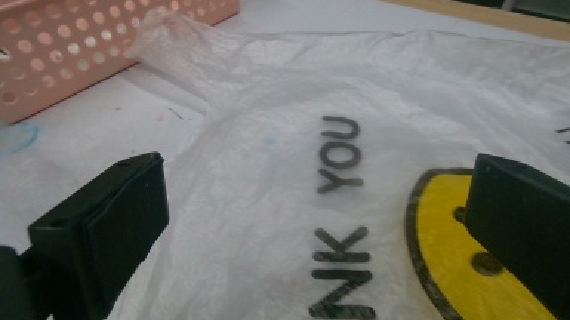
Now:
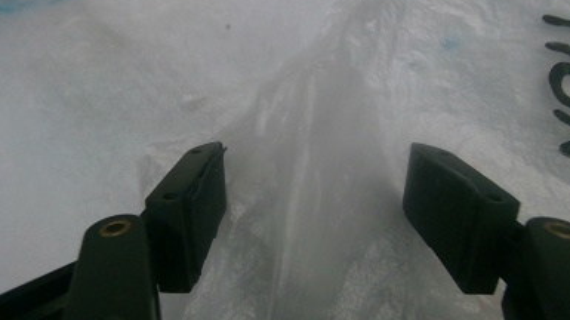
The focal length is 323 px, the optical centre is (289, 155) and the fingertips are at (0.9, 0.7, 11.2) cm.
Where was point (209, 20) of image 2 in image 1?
[120, 148]
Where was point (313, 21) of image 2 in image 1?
[185, 139]
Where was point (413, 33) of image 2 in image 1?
[243, 134]
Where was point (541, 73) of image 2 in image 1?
[315, 149]
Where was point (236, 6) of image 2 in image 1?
[139, 137]
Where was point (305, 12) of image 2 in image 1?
[181, 134]
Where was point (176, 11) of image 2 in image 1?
[99, 145]
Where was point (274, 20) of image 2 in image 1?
[162, 142]
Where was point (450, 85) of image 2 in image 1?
[262, 162]
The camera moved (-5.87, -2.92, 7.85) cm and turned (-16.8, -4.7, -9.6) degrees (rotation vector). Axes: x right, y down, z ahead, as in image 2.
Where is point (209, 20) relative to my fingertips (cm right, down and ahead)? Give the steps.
In image 1: (120, 148)
Lens distortion: small
Corrected for the turn = (120, 148) rotated by (16.8, 4.7, 9.6) degrees = (155, 25)
Parallax in x = 155 - 209 = -54 px
Pixels from centre = 155 - 289 = -134 px
Depth = (focal length · move right - pixels from centre · move ahead) / parallax = (323 · (-5.87) - (-134) · 7.85) / (-54) = (-1896.01 - (-1051.9)) / (-54) = -844.11 / (-54) = 15.6 cm
Right of the camera = (x - centre x) · depth / focal length = (209 - 289) · 15.6 / 323 = -3.9 cm
Down from the camera = (y - centre y) · depth / focal length = (20 - 155) · 15.6 / 323 = -6.5 cm
From the fingertips = (right, down, depth) - fingertips = (-3.9, -6.5, 15.6) - (0.9, 0.7, 11.2) = (-4.8, -7.2, 4.4) cm
Between the fingers? no
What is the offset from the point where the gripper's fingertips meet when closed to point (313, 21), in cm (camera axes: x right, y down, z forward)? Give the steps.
In image 1: (185, 139)
Lens distortion: small
Corrected for the turn = (185, 139) rotated by (16.8, 4.7, 9.6) degrees = (220, 25)
Parallax in x = 220 - 313 = -93 px
Pixels from centre = 220 - 289 = -69 px
Depth = (focal length · move right - pixels from centre · move ahead) / parallax = (323 · (-5.87) - (-69) · 7.85) / (-93) = (-1896.01 - (-541.65)) / (-93) = -1354.36 / (-93) = 14.6 cm
Right of the camera = (x - centre x) · depth / focal length = (313 - 289) · 14.6 / 323 = 1.1 cm
Down from the camera = (y - centre y) · depth / focal length = (21 - 155) · 14.6 / 323 = -6.1 cm
From the fingertips = (right, down, depth) - fingertips = (1.1, -6.1, 14.6) - (0.9, 0.7, 11.2) = (0.2, -6.8, 3.4) cm
Between the fingers? no
